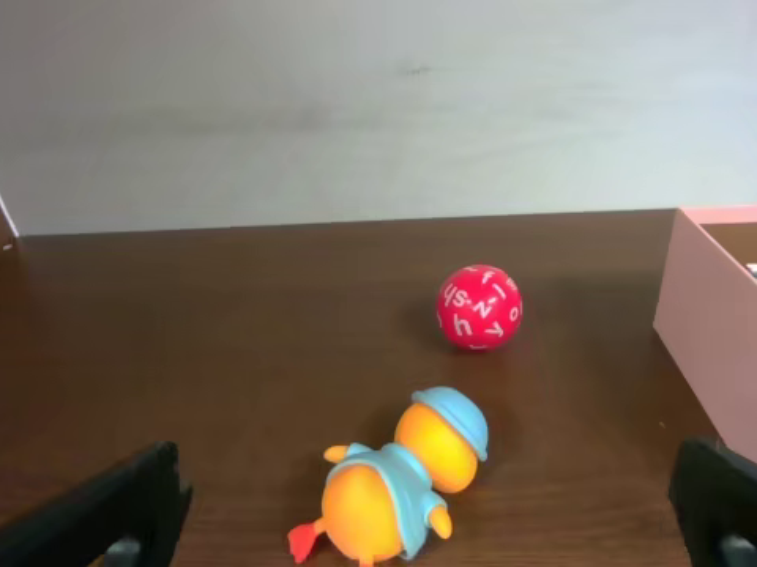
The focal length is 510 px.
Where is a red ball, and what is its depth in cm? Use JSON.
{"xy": [480, 301], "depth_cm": 37.0}
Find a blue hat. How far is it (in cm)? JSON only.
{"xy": [451, 403], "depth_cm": 28.7}
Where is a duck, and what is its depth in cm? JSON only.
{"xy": [380, 501], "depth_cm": 23.9}
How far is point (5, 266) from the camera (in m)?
0.587
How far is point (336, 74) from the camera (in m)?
0.563
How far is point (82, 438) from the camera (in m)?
0.345
